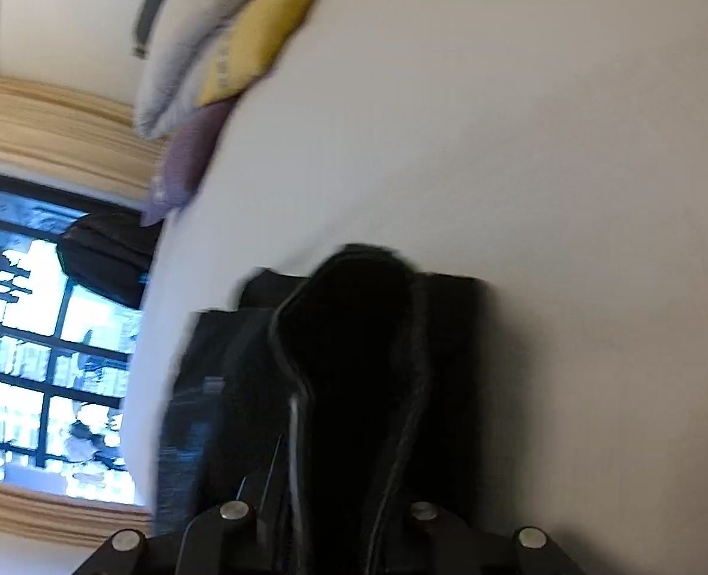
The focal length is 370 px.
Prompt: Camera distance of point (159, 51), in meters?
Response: 1.158

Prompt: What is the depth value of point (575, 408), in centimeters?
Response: 10.0

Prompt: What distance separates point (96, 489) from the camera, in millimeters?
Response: 2157

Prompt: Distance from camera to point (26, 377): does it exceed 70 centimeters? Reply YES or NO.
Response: YES

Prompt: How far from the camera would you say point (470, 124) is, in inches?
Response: 7.6

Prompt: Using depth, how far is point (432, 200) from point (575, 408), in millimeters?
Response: 135

